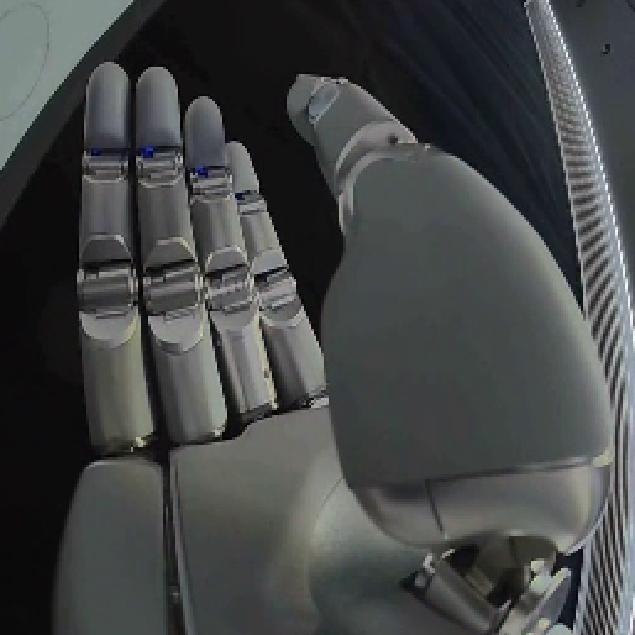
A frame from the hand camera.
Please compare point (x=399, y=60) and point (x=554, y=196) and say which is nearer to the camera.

point (x=399, y=60)

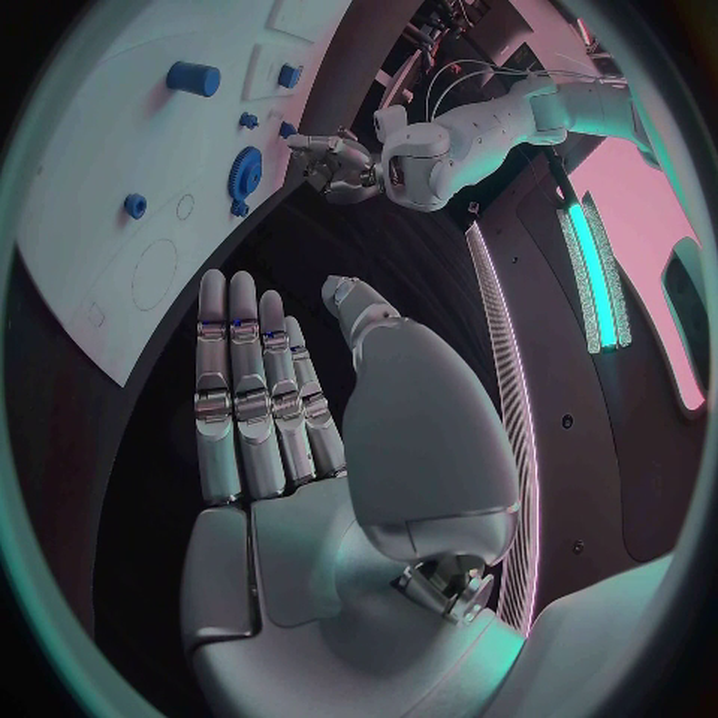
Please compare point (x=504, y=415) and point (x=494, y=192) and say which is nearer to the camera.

point (x=504, y=415)

